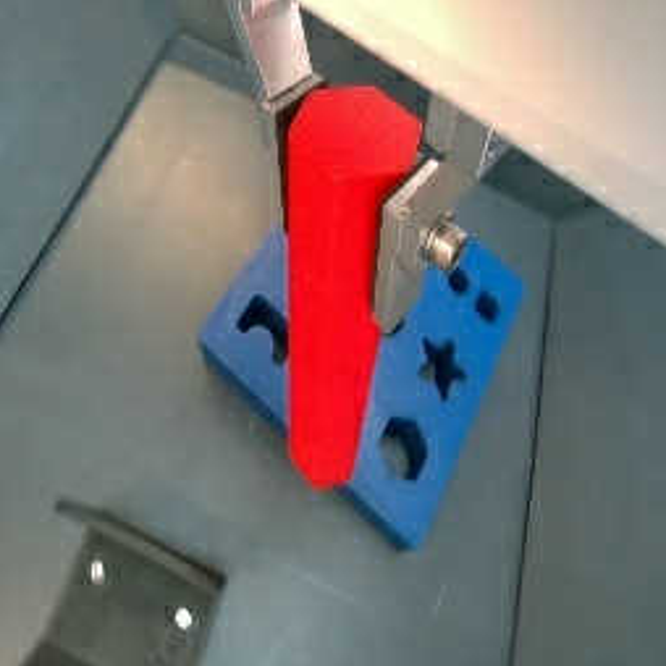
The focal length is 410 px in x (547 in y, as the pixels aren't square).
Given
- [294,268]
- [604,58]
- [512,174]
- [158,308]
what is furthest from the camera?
[512,174]

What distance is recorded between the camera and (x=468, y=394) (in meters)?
0.372

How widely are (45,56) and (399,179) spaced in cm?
45.7

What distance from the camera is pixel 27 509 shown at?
0.338 m

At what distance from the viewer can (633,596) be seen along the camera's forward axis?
32.1 centimetres

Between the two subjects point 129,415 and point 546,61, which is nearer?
point 546,61

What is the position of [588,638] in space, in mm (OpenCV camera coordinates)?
(204, 183, 328)

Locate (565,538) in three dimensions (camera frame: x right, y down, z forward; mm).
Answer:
(207, 138, 365)

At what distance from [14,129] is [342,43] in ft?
1.121

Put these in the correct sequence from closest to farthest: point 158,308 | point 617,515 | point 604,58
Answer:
point 604,58 < point 617,515 < point 158,308

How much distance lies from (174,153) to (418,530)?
0.391m

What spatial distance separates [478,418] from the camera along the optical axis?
0.421 m

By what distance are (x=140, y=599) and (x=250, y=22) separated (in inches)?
13.34

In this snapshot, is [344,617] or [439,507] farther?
[439,507]

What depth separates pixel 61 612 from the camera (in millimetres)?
315

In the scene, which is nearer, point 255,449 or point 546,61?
point 546,61

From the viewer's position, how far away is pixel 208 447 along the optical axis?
37.5 cm

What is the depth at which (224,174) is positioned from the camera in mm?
460

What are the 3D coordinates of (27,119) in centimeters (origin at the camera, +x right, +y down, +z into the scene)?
(-29.8, -15.7, 39.0)

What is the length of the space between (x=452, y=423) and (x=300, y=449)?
7.97 inches

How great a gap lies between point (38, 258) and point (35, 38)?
6.44 inches

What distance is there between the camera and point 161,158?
0.454 m

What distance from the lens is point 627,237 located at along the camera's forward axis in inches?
17.02
